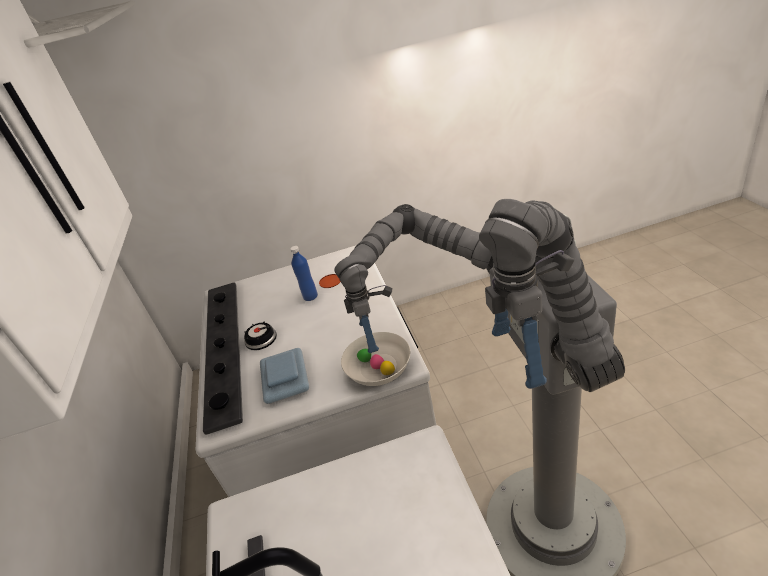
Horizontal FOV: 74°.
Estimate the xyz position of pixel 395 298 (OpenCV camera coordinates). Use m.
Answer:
(0.078, 0.072, 3.464)

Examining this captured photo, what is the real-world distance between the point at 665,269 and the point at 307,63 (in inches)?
99.87

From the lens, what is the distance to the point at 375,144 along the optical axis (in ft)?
9.34

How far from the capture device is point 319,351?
6.177 ft

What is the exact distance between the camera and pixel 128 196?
2650 mm

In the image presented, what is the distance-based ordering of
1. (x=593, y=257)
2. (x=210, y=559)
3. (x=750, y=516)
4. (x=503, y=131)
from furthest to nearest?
(x=593, y=257), (x=503, y=131), (x=750, y=516), (x=210, y=559)

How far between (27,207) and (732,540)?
2553mm

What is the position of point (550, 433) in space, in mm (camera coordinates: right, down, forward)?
(536, 469, 1635)

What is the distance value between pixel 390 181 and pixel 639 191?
181.2 centimetres

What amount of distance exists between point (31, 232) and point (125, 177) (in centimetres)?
165.9

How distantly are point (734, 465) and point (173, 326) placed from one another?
300.7 cm

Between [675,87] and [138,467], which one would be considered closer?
[138,467]

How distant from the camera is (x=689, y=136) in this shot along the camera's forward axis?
3.38 metres

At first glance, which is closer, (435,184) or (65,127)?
(65,127)

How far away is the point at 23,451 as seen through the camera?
1593 mm

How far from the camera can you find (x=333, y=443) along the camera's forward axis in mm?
1764

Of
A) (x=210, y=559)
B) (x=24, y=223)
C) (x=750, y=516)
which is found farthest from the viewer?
(x=750, y=516)

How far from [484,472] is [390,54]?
2122 mm

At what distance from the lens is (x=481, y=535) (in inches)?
48.95

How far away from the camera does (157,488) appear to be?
2.44 metres

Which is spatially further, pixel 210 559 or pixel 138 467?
pixel 138 467

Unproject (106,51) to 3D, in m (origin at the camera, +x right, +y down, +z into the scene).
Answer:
(-1.251, -1.066, 2.289)

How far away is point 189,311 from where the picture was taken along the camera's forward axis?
310.5 centimetres
